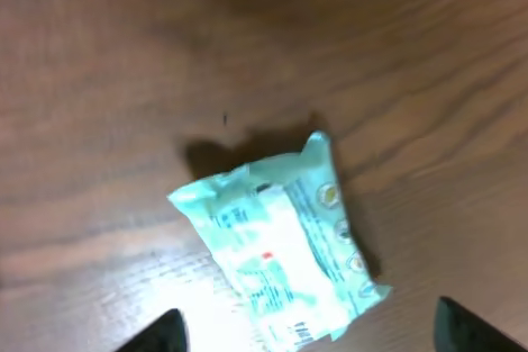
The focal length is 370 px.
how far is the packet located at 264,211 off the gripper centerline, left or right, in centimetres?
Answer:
Left 1.7 centimetres
